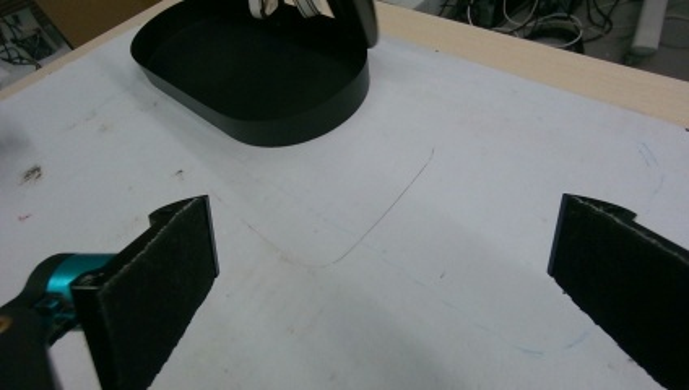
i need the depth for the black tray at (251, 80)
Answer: 357 millimeters
